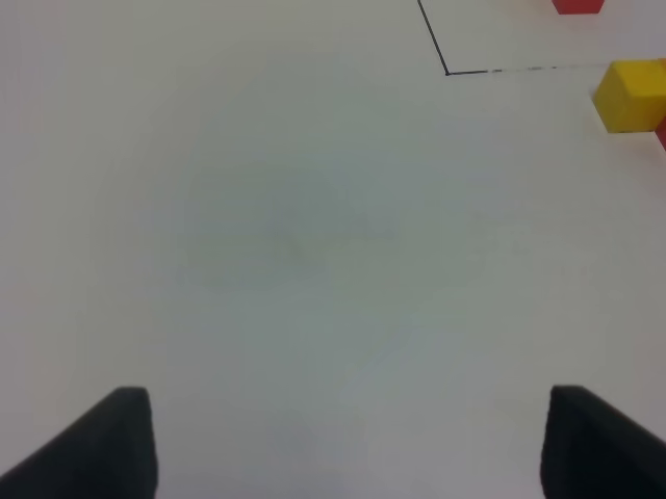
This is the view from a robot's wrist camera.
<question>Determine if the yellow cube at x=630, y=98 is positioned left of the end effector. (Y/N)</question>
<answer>N</answer>
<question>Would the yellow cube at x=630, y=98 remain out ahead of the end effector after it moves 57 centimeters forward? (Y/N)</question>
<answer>N</answer>
